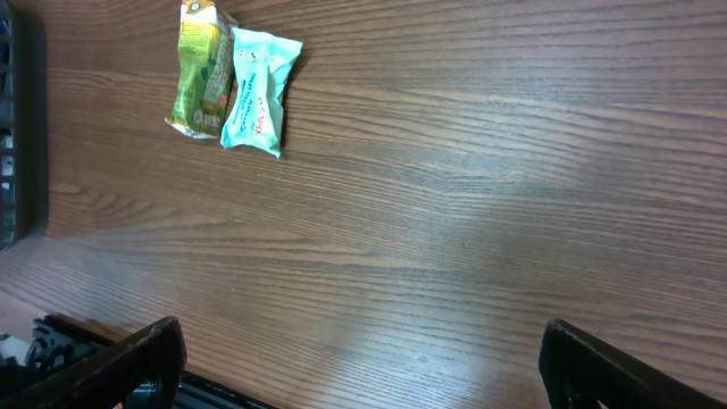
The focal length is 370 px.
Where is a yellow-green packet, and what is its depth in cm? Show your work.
Location: (208, 23)
Edges: (181, 66), (231, 73)
Apparent span = sqrt((231 - 181)**2 + (73 - 66)**2) = 50 px
Actual span ~ 5.0 cm
Depth = focal length * actual span / apparent span = 370 * 5.0 / 50 = 37.0 cm
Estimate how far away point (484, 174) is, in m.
0.34
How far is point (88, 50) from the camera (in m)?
0.50
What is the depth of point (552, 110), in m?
0.32
